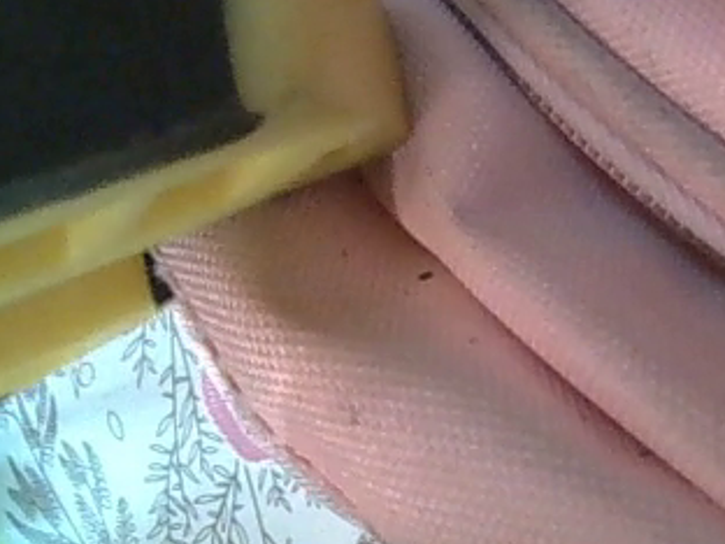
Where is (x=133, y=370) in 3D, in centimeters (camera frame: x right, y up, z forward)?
(-5.4, -2.4, 22.9)

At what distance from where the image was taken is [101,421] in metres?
0.236

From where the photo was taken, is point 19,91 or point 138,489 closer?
point 19,91

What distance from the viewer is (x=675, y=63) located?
0.235ft

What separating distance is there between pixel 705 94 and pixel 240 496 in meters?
0.160

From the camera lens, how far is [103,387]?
9.27 inches

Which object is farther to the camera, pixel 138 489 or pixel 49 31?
pixel 138 489

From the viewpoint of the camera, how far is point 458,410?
0.065 m

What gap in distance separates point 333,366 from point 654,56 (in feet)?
0.120

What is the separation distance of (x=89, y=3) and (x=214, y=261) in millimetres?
30

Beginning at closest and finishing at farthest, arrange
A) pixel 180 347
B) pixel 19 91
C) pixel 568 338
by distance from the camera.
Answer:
1. pixel 19 91
2. pixel 568 338
3. pixel 180 347

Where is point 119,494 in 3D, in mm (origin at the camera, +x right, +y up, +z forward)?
(-58, -53, 230)

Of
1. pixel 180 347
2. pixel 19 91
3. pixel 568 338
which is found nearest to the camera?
pixel 19 91

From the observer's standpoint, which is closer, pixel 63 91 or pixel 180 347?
pixel 63 91

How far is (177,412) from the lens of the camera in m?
0.220

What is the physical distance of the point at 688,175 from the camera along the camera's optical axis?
0.071m

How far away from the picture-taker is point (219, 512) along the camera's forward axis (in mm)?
210

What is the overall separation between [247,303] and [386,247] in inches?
0.45

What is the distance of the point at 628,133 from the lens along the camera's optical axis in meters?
0.072

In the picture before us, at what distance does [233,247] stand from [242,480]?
14.3 cm

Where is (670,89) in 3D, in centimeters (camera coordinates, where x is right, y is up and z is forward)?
(2.5, 1.5, 7.2)

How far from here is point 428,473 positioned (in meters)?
0.064
